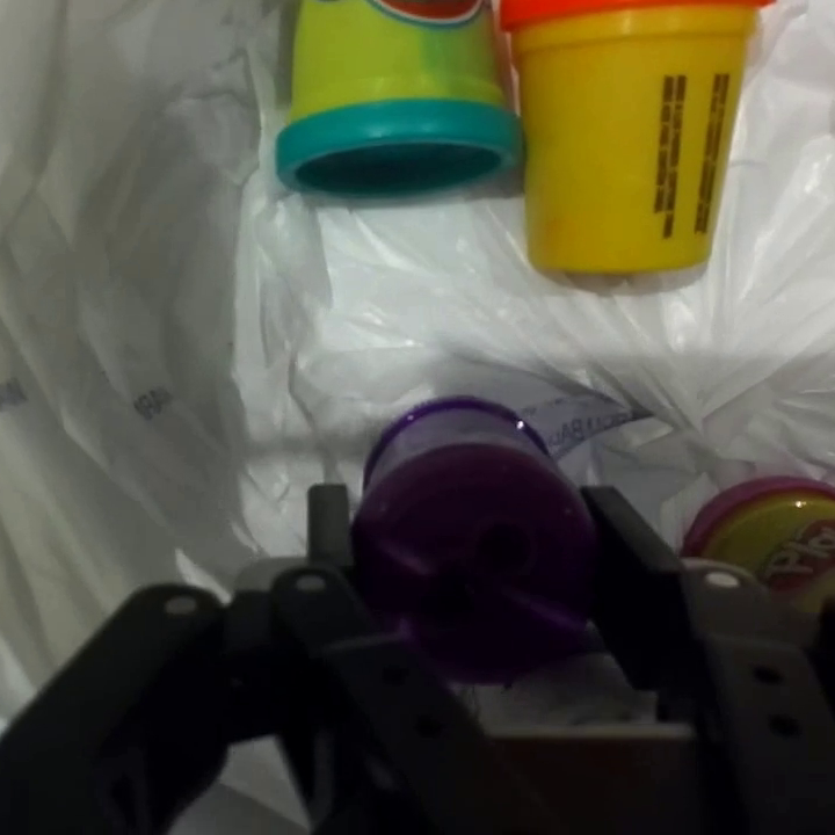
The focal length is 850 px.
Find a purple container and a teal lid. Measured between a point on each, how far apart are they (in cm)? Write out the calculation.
Purple container: at (474, 529), depth ≈ 14.6 cm
Teal lid: at (367, 135), depth ≈ 15.6 cm
Difference in the image plane ≈ 7.3 cm
Depth difference = 15.6 - 14.6 = 1.0 cm
Total distance = √(difference in the image plane² + depth difference²) = √(7.3² + 1.0²) = 7.4 cm
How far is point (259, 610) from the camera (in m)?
0.13
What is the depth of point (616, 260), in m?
0.17
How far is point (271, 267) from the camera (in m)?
0.20
